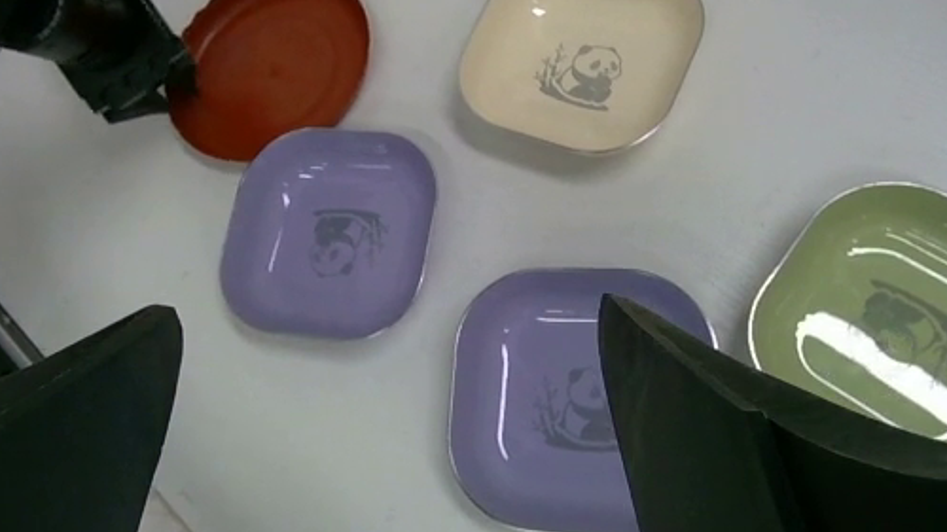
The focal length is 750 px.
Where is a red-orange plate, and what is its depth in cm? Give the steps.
Location: (279, 46)
Endpoints: (168, 101), (366, 20)
Size in the image = √((366 - 168)² + (101 - 20)²) = 214 px
Physical size ≈ 16.2 cm
Distance = focal length × physical size / size in the image = 750 × 16.2 / 214 = 56.8 cm
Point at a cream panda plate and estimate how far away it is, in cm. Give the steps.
Location: (586, 36)
Endpoints: (482, 14), (682, 79)
Size in the image = √((682 - 482)² + (79 - 14)²) = 210 px
Physical size ≈ 14.1 cm
Distance = focal length × physical size / size in the image = 750 × 14.1 / 210 = 50.4 cm
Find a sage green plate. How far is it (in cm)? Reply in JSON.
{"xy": [885, 315], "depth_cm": 40.4}
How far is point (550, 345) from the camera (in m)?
0.45
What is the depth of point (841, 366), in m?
0.40
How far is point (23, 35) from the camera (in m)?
0.41
